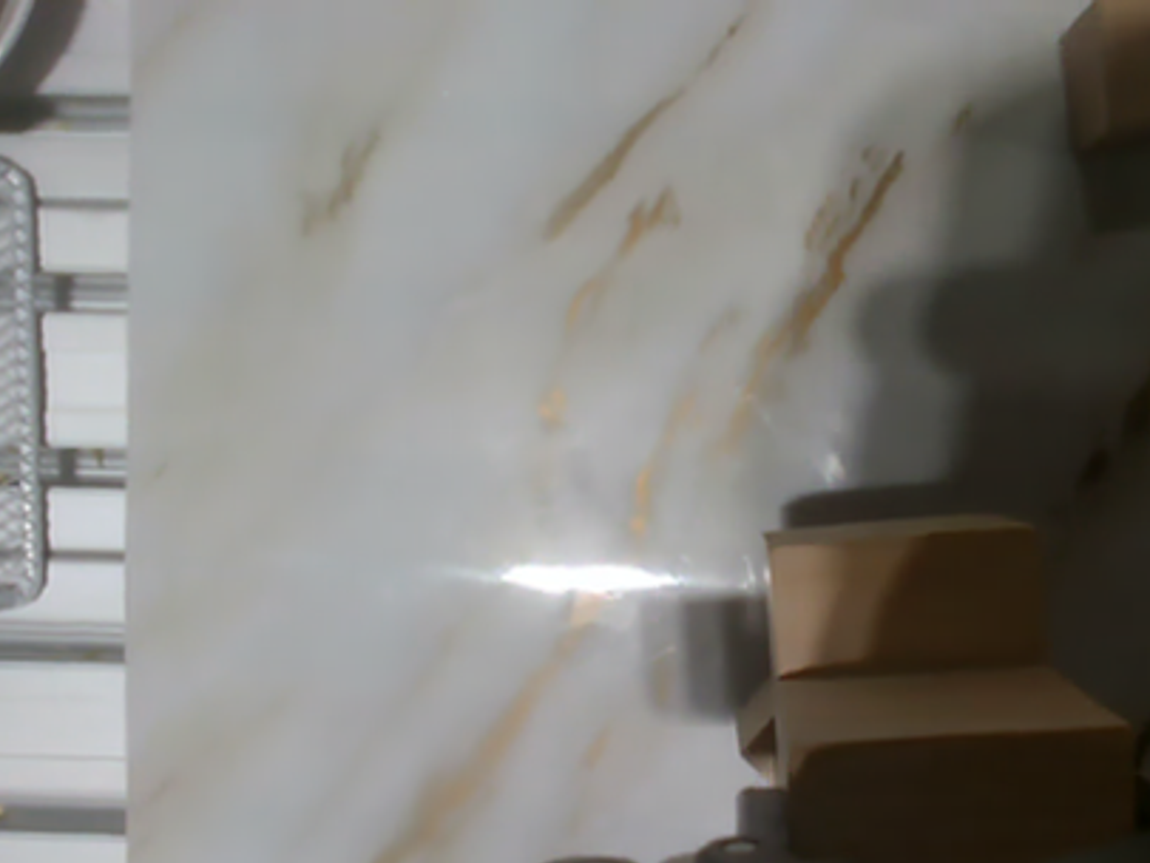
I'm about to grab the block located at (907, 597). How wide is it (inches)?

~1.1 in

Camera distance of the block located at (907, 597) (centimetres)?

~23.5 cm

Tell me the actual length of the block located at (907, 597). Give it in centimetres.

~5.0 cm

